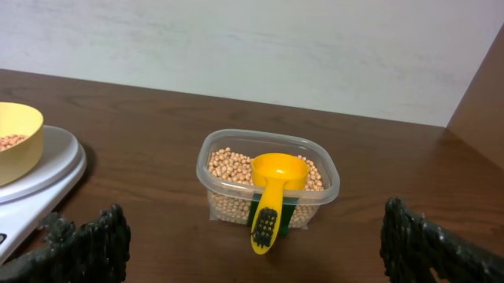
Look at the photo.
right shift needed to reach the tub at <268, 180>?
(A) No (B) Yes
B
Please report the distance between the lens and the tub at <268, 180>.
(A) 119 mm (B) 570 mm (C) 260 mm
C
